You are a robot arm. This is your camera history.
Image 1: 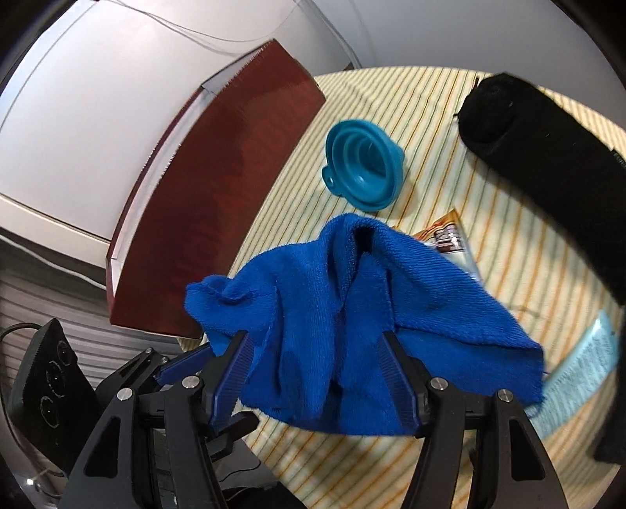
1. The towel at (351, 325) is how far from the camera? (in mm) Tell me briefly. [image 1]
Estimated at 124 mm.
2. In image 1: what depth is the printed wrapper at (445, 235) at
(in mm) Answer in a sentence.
I'd say 107 mm.
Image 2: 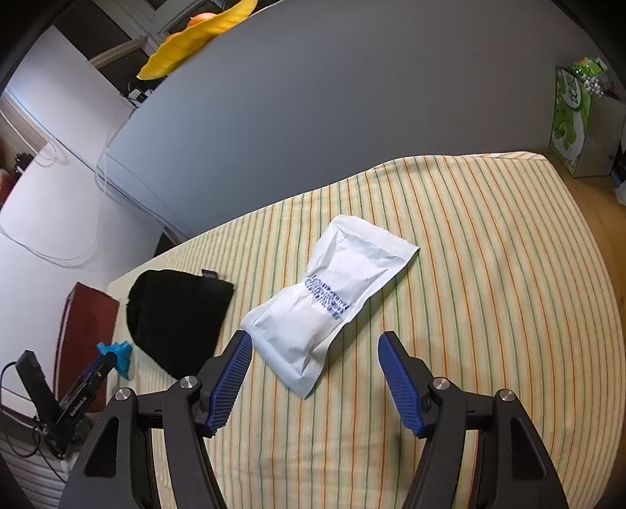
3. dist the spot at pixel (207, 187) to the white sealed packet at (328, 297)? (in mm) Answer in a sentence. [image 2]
That's roughly 521 mm.
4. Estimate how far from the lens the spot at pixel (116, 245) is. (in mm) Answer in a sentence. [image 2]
The depth is 494 mm.
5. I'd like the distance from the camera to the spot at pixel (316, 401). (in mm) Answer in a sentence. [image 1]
It's 110 mm away.
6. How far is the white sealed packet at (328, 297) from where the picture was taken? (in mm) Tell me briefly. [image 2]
About 153 mm.
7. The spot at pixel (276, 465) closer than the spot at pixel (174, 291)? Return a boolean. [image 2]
True
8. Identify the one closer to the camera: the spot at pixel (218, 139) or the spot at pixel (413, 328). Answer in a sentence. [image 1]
The nearer one is the spot at pixel (413, 328).
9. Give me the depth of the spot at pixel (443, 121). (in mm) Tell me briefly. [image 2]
Roughly 355 mm from the viewpoint.
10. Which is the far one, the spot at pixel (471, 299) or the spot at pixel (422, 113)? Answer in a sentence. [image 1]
The spot at pixel (422, 113) is further away.
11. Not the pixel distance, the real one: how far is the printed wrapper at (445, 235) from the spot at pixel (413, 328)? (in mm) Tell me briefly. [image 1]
About 49 mm, straight-line.
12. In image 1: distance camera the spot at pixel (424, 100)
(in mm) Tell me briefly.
Estimated at 152 mm.
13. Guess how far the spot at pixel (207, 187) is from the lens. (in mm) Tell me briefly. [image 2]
Depth: 534 mm.
